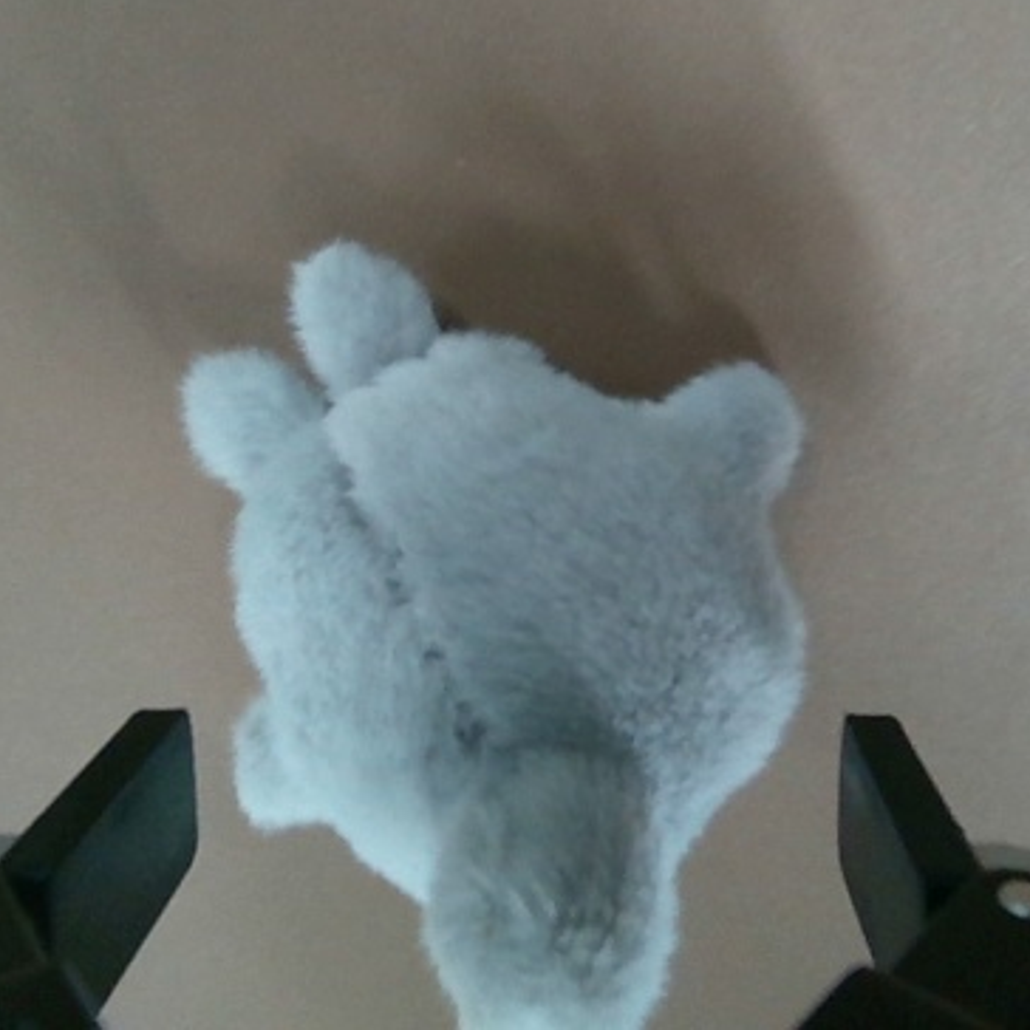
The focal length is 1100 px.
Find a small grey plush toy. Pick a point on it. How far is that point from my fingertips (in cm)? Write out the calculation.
Where the fingertips would meet: at (517, 777), depth ≈ 16.4 cm
Small grey plush toy: at (505, 638), depth ≈ 13.9 cm
Forward = object depth − fingertip depth = 13.9 − 16.4 = -2.5 cm
Right of the fingertips ≈ 0.0 cm
Down from the fingertips ≈ -2.7 cm
Straight-line distance = √(forward² + right² + down²) = √((-2.5)² + 0.0² + (-2.7)²) = 3.7 cm
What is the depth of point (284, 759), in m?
0.15
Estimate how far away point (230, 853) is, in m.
0.26
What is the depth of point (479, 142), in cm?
18.8
